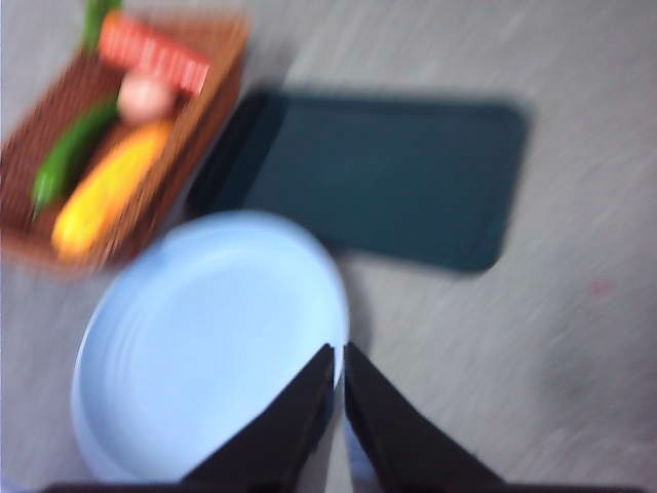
Prompt: To get the plate at pixel (213, 320) out of the picture by the longest sideways route, do I slide it left or right?
Response: right

Prompt: Was the camera aimed too far right to have the plate at pixel (213, 320) centred?
Response: yes

